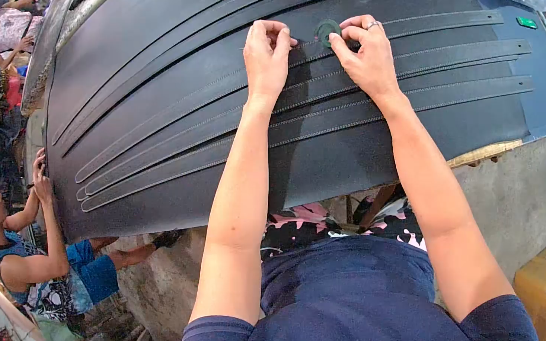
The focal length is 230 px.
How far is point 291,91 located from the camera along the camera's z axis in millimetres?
315

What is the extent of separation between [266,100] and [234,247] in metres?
0.194

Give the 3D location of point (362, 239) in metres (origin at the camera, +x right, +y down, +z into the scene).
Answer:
(0.159, 0.128, 0.381)

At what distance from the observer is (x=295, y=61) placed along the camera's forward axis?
0.311 m

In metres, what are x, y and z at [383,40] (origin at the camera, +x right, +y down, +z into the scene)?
(0.134, -0.166, 0.229)

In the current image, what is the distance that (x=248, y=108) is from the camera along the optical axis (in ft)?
0.940

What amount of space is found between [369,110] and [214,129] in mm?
231

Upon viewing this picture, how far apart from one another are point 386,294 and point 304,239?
0.187 metres

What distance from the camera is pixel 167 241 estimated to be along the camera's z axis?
138.8cm

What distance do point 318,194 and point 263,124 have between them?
12.5 centimetres

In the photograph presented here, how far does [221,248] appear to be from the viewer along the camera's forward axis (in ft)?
0.926

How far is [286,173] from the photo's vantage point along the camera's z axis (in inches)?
12.96

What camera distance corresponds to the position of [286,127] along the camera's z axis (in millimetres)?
320

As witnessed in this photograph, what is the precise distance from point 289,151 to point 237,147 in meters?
0.076

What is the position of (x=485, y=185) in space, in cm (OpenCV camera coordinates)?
(116.0, 8.9, 85.0)

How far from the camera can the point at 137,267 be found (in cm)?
155.8

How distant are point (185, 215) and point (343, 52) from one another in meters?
0.350

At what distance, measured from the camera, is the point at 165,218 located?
37.7cm
